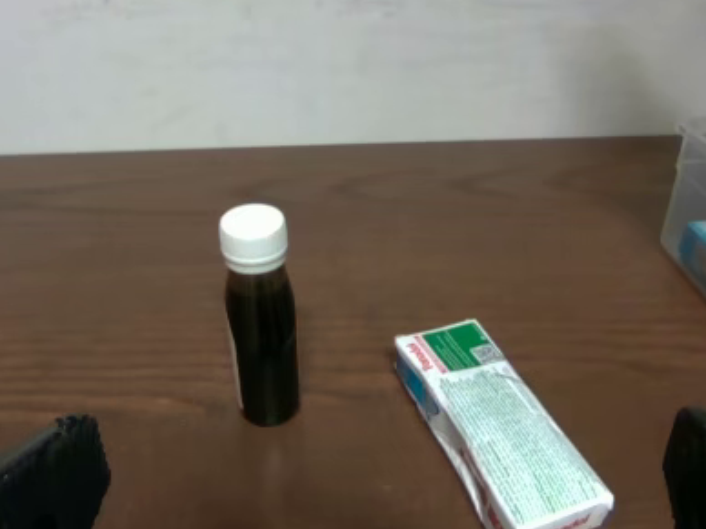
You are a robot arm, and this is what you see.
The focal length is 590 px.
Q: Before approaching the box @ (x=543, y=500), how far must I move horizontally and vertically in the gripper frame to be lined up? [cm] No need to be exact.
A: It's 7 centimetres right and 13 centimetres down.
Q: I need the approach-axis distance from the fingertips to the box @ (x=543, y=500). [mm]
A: Estimated 97 millimetres.
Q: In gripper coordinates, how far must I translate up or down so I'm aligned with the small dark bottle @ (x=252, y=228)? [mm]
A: Move 40 millimetres down.
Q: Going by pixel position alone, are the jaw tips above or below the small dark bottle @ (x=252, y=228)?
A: In the photo, the jaw tips are below the small dark bottle @ (x=252, y=228).
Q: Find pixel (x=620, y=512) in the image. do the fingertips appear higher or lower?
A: In the image, the fingertips appear higher than pixel (x=620, y=512).
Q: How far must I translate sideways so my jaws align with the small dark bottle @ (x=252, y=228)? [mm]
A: Probably 52 millimetres left.
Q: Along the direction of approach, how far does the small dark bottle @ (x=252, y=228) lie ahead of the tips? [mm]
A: About 161 millimetres.
